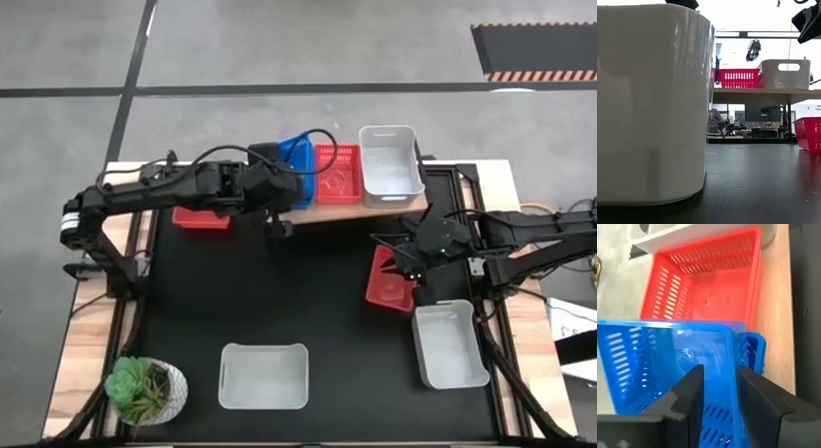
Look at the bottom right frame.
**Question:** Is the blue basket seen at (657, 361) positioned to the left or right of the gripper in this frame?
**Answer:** left

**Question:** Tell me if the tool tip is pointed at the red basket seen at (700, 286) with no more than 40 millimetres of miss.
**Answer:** Yes.

